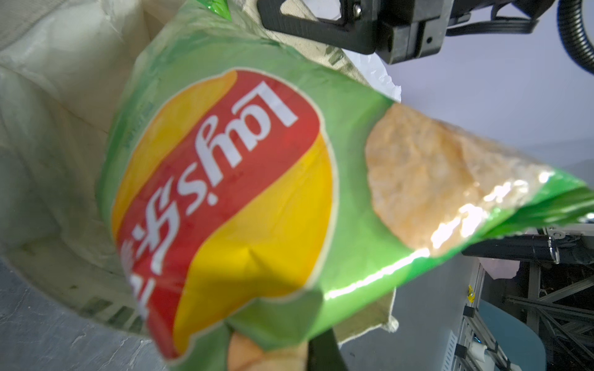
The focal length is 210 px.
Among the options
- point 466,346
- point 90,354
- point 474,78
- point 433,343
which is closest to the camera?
point 90,354

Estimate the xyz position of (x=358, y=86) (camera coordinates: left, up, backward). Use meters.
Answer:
(-0.021, 0.033, -0.077)

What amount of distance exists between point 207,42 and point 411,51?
0.371 feet

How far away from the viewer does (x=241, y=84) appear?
8.0 cm

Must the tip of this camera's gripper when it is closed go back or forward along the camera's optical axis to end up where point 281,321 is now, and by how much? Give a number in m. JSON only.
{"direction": "back", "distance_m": 0.036}

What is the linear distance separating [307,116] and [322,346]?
0.068 m

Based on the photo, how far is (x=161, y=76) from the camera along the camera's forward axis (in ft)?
0.308

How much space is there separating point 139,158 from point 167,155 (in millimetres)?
16

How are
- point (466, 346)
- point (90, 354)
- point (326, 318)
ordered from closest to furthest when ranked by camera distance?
point (326, 318) → point (90, 354) → point (466, 346)

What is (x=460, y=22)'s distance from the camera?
0.140 metres

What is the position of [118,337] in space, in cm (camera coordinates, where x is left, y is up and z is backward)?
(21.9, -17.4, -25.0)

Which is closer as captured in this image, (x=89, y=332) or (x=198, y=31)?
(x=198, y=31)

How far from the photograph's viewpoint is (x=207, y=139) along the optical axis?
0.076m

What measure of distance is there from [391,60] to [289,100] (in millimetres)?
91

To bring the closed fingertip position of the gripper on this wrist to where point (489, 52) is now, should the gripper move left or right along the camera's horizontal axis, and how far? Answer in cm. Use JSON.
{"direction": "right", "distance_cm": 42.6}

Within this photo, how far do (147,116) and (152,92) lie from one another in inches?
0.45

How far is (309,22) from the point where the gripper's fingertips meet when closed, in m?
0.162

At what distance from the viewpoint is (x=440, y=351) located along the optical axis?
0.575 m

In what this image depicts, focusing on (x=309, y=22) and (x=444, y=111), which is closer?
(x=309, y=22)

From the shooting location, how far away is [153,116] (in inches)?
3.46

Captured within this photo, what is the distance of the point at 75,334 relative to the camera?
0.233 metres

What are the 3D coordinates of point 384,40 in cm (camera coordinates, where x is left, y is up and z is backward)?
(-5.3, 8.3, -13.0)

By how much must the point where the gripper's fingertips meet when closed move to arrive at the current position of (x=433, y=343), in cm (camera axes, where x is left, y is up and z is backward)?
(-36.2, -35.6, -47.1)

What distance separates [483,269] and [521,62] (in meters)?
0.668

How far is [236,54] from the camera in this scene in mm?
87

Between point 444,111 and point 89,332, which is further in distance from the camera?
point 444,111

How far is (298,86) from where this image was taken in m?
0.076
